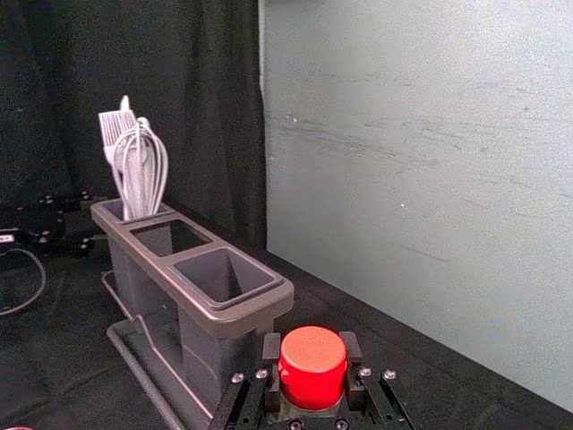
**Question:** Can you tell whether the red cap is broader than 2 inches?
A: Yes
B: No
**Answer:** B

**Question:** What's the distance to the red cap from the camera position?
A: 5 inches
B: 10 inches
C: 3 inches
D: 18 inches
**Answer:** A

